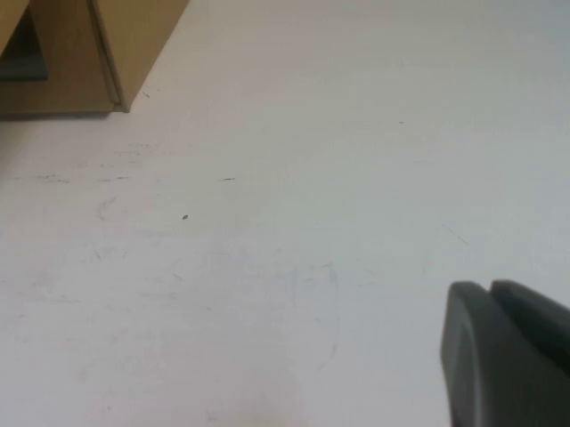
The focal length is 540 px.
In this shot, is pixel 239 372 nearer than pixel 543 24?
Yes

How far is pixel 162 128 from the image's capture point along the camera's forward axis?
42.6 centimetres

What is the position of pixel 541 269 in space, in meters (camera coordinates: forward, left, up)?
(0.293, -0.142, -0.027)

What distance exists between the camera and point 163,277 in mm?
304

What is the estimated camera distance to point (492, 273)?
0.960 feet

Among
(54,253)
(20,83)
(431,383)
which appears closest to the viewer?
(431,383)

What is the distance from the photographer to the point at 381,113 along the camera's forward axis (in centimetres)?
42.4

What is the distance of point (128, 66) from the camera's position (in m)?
0.441

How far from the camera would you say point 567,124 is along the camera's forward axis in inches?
15.67

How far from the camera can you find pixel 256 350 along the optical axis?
0.263 m

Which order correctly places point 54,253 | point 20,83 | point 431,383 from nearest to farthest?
point 431,383 → point 54,253 → point 20,83

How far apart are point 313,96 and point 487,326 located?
1.274 feet

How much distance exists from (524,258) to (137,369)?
21.3cm

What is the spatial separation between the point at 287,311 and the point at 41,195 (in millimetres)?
198

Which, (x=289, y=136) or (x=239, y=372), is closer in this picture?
(x=239, y=372)

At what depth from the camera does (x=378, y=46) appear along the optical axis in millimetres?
518

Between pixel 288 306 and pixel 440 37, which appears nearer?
pixel 288 306

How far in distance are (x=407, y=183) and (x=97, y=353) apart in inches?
8.47

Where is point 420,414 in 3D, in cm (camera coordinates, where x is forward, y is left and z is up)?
(23.4, -6.2, -8.4)

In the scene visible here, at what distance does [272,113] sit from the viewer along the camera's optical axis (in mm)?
435

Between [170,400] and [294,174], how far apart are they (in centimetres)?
17.9

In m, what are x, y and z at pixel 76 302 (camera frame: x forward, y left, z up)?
(0.293, 0.109, -0.045)

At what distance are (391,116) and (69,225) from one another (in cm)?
24.8
